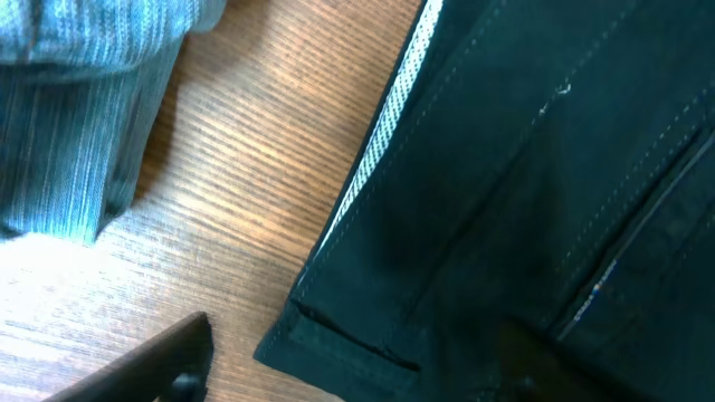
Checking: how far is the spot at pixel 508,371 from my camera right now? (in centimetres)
8.7 centimetres or so.
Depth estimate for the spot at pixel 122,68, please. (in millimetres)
It's about 81 millimetres away.
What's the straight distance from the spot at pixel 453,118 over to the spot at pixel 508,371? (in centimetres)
I get 8.0 centimetres.
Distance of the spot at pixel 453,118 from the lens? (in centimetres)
About 12.6 centimetres.
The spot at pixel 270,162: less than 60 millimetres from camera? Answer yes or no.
no
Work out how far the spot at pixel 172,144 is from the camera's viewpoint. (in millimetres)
117 millimetres from the camera.
